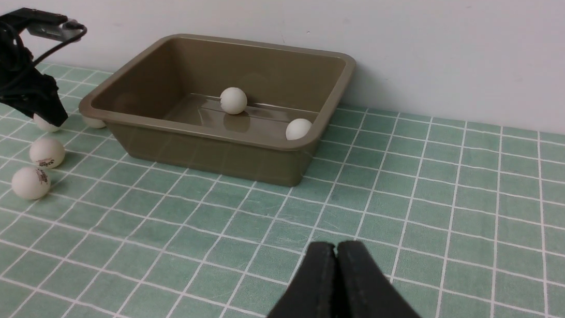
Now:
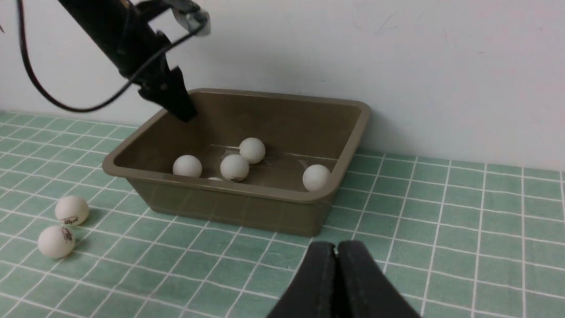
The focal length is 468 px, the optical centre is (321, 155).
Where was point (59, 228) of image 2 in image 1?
[34, 170]
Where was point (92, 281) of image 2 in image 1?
[68, 222]
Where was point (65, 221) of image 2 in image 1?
[40, 163]
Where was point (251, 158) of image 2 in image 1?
[232, 108]
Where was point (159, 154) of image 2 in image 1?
[137, 99]
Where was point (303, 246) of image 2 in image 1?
[283, 195]
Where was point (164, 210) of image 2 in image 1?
[142, 156]
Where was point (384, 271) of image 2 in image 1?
[362, 220]
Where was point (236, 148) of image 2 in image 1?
[217, 98]
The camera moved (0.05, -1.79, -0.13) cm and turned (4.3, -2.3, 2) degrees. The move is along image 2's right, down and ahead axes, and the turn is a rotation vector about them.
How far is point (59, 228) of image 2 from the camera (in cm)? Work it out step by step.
Match in image 1: (34, 170)
Lens distortion: small
With the camera's turn undone = (34, 170) rotated by (-4.3, 2.3, -2) degrees = (59, 214)
Parallax in y = 214 - 228 = -14 px
Pixels from centre = 214 - 155 = 59 px
Depth = (focal length * move down - pixels from centre * move ahead) / parallax = (468 * (-1.79) - 59 * (-0.13)) / (-14) = (-837.72 - (-7.67)) / (-14) = -830.05 / (-14) = 59.3 cm
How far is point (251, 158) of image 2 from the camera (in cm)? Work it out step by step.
Match in image 1: (232, 108)
Lens distortion: small
With the camera's turn undone = (232, 108) rotated by (-4.3, 2.3, -2) degrees = (251, 146)
Parallax in y = 146 - 158 = -12 px
Pixels from centre = 146 - 155 = -9 px
Depth = (focal length * move down - pixels from centre * move ahead) / parallax = (468 * (-1.79) - (-9) * (-0.13)) / (-12) = (-837.72 - 1.17) / (-12) = -838.89 / (-12) = 69.9 cm
